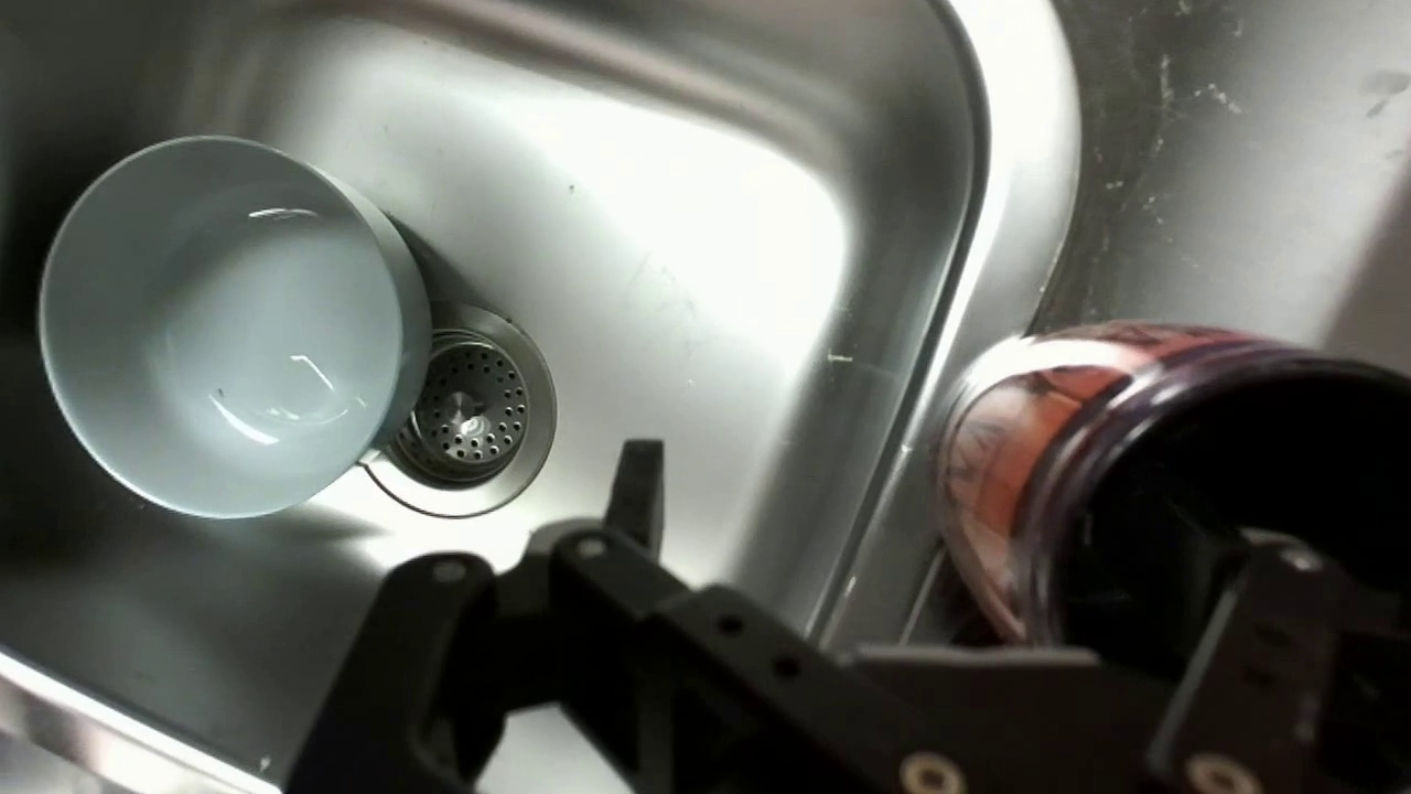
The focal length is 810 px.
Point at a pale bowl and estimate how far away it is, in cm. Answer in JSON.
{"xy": [222, 331], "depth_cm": 44.2}
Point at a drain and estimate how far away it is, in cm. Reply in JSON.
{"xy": [467, 409], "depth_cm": 44.0}
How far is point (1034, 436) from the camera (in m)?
0.173
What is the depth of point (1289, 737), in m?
0.076
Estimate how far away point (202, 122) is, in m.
0.438
